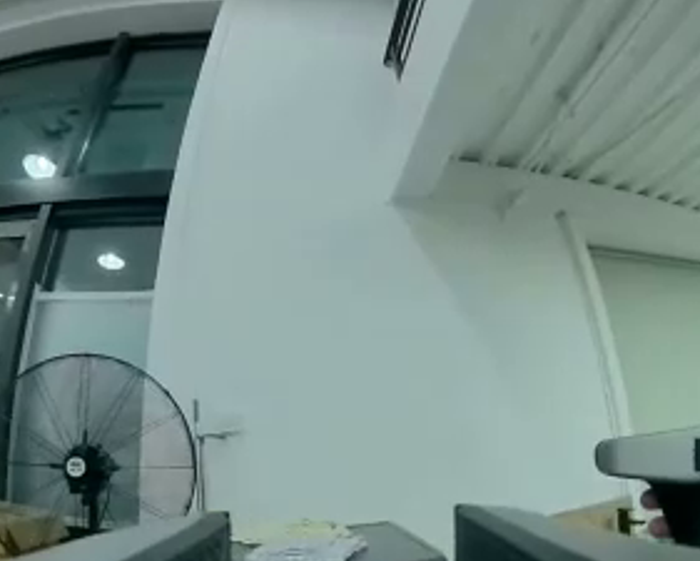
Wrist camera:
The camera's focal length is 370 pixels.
Estimate the real-world distance between the point at 364,255 and the point at 252,425.
0.97 m
depth check: the point at 364,255 vs the point at 252,425, which is farther
the point at 364,255
Between the point at 566,297 and the point at 439,467, what's closest to the camera?
the point at 439,467
Distance of the point at 350,105 from the lens?
2.36 m
the camera and the point at 88,148 less than 1 m apart?
nope
What's the distance to the point at 648,165 from the camera position?
2.15 m
What's the 3D distance the point at 648,165 to the point at 88,148?
3.90 m
